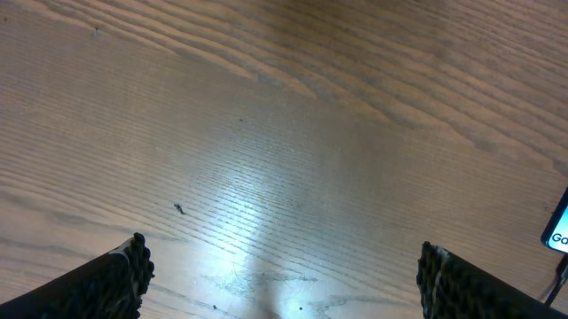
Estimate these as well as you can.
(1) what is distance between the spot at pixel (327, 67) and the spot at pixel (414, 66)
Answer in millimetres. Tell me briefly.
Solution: From the spot at pixel (327, 67) to the spot at pixel (414, 66) it is 80 mm.
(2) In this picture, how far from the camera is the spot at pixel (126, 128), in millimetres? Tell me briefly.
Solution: Looking through the camera, the spot at pixel (126, 128) is about 285 mm away.
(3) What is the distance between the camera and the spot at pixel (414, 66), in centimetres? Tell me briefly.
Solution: The depth of the spot at pixel (414, 66) is 26.6 cm.
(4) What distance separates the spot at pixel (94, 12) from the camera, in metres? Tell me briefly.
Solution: The depth of the spot at pixel (94, 12) is 0.265 m.
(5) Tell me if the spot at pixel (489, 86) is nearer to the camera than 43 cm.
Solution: Yes
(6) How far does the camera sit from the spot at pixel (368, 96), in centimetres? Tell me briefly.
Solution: The depth of the spot at pixel (368, 96) is 27.2 cm.
